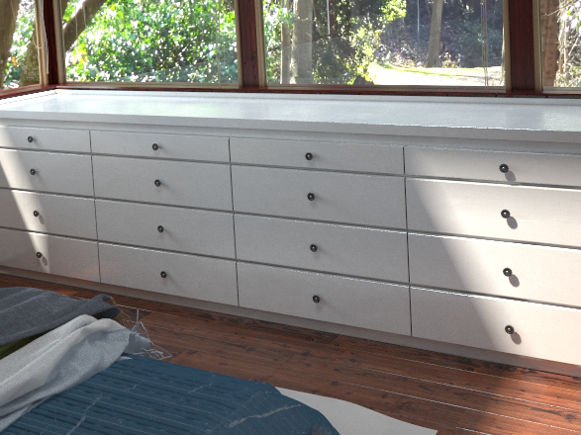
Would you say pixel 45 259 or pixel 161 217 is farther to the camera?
pixel 45 259

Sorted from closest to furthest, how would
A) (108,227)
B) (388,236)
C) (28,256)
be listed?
(388,236) < (108,227) < (28,256)

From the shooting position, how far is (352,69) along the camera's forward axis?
4094mm

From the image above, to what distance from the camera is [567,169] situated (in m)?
3.04

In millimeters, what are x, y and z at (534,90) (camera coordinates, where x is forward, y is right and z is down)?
(3716, 1038, -542)

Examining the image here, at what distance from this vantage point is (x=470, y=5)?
12.3ft

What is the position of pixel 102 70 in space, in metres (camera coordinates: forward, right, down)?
(4.82, -1.07, -0.83)

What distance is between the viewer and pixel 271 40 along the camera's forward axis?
4.25m

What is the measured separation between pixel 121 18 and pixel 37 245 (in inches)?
51.9

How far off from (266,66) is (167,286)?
1.18 metres

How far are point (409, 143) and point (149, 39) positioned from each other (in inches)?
75.0

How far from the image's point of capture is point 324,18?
4090 mm

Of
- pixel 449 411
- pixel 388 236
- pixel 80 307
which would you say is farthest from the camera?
pixel 388 236

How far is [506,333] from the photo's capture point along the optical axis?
3311 millimetres

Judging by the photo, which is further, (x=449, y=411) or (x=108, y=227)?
(x=108, y=227)

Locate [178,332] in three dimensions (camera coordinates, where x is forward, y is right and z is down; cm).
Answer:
(376, -47, 48)

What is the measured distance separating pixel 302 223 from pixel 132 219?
892mm

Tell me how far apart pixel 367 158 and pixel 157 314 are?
4.09 feet

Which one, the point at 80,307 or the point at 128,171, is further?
the point at 128,171

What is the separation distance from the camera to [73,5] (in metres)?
4.80

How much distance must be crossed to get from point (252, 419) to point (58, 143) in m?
2.15

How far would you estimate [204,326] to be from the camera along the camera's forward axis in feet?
12.5

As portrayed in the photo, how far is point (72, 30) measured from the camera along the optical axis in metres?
4.85
